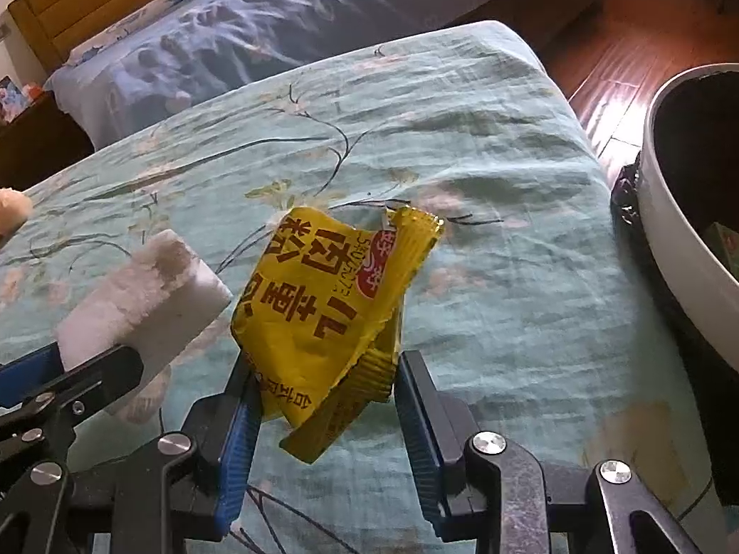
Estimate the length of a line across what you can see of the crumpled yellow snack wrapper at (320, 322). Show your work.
True span: about 4.1 cm
Endpoints: (240, 296), (400, 348)
Span in pixels = sqrt((400 - 240)^2 + (348 - 296)^2) = 168 px
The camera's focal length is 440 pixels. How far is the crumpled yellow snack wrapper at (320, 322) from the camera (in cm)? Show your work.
Depth = focal length * true span / span in pixels = 440 * 4.1 / 168 = 10.7 cm
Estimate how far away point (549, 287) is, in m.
0.157
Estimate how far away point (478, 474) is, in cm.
7.1
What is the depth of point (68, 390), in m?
0.131
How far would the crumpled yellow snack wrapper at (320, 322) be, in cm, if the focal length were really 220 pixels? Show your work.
Depth = focal length * true span / span in pixels = 220 * 4.1 / 168 = 5.4 cm
